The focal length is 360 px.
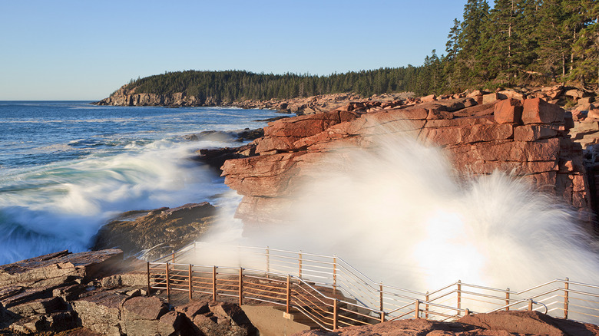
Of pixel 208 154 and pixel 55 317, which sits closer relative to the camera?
pixel 55 317

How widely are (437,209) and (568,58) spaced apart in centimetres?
5812

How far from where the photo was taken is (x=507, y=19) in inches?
2562

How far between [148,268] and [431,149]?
1179 cm

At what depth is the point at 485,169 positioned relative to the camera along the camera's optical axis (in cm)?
1447

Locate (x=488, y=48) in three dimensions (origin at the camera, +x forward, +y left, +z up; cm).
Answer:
(6191, -3212, 2026)

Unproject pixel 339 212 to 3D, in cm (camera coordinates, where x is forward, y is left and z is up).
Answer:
(1720, -186, -212)

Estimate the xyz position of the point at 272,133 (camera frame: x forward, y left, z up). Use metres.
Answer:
(17.75, 1.33, 1.70)

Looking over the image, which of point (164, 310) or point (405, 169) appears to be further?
point (405, 169)

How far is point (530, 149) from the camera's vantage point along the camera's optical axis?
14.0 metres

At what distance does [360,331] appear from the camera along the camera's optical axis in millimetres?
6133

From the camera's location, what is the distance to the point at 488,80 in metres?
61.2

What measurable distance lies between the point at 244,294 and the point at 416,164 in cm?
894

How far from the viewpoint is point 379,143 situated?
15789 mm

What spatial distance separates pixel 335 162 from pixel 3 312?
1273cm

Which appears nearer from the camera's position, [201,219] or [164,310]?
[164,310]

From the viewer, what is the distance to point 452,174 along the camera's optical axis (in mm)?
14953

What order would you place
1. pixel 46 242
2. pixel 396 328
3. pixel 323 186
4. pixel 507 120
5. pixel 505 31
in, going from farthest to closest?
pixel 505 31, pixel 46 242, pixel 323 186, pixel 507 120, pixel 396 328

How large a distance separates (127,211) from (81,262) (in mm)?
11166

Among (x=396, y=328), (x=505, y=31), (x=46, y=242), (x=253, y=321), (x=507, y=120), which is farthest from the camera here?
(x=505, y=31)

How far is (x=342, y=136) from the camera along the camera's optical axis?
1650 cm

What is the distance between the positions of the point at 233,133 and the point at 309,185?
4236 cm

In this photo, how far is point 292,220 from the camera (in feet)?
57.9
